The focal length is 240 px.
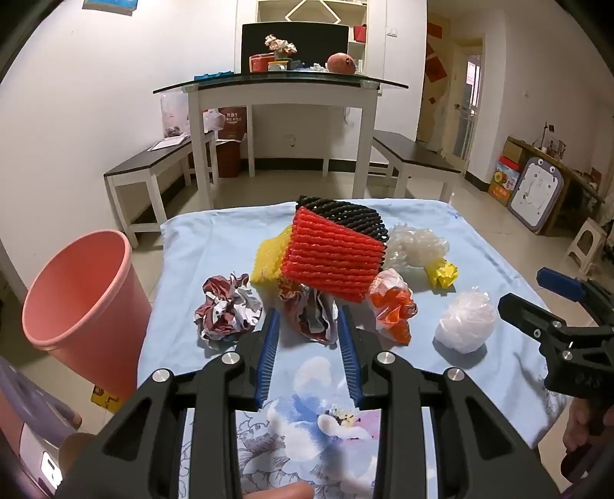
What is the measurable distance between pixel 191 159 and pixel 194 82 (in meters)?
1.374

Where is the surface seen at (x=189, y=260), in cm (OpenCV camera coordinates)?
(-15.3, 0.9, 27.8)

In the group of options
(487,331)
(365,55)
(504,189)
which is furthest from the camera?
(504,189)

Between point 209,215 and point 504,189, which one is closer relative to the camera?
point 209,215

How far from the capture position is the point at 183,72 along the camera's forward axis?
1.237 meters

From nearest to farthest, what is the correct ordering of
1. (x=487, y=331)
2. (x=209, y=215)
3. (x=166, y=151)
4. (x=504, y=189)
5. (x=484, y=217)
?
(x=487, y=331) < (x=209, y=215) < (x=166, y=151) < (x=484, y=217) < (x=504, y=189)

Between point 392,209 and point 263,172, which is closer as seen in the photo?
point 392,209

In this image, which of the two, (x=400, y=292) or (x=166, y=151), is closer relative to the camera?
(x=400, y=292)

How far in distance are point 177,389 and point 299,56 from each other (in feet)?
5.544

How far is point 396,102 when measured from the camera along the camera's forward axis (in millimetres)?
1587

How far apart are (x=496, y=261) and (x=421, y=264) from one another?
0.572 ft

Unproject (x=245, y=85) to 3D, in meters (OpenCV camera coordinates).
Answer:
(-0.200, -0.536, 0.597)

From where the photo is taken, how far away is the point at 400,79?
1451 millimetres

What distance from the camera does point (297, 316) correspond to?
0.213 meters

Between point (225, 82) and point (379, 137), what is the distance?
3.174 feet

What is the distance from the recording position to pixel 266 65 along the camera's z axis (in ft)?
3.813

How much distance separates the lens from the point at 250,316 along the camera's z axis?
187 mm

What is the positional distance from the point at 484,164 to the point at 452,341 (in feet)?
9.218

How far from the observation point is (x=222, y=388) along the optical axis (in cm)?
6.1

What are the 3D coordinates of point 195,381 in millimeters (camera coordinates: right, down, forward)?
(-40, 45, 68)

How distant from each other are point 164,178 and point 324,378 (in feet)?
5.588

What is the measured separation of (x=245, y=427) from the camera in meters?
0.141

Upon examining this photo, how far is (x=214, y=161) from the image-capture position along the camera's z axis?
1.595 meters
